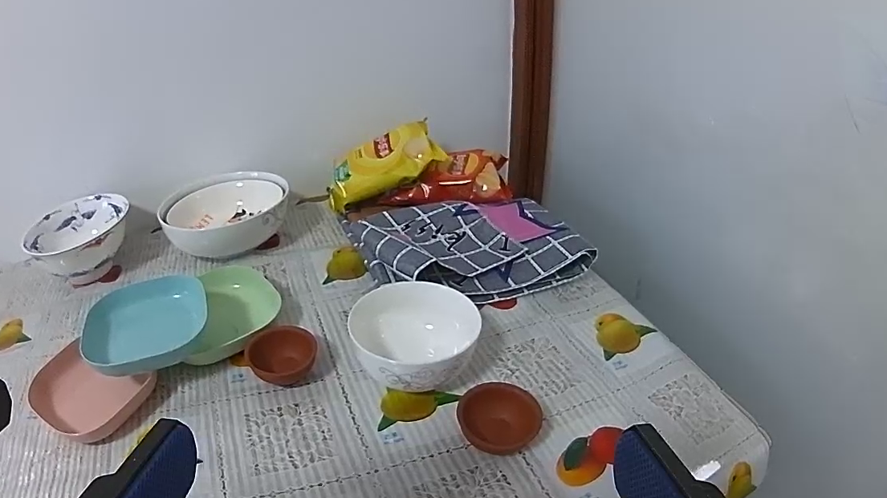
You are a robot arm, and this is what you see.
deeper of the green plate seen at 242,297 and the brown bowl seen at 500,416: green plate
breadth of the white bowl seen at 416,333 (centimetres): 11.9
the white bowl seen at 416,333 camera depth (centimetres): 50.1
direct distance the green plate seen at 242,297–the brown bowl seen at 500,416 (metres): 0.342
